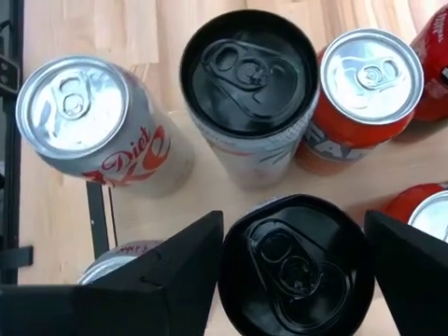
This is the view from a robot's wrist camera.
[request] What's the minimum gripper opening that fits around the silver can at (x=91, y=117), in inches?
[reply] The silver can at (x=91, y=117): about 2.4 in.
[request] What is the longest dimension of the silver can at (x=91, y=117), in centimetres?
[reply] 12.3 cm.
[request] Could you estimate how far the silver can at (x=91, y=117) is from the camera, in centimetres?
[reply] Depth: 14.7 cm.
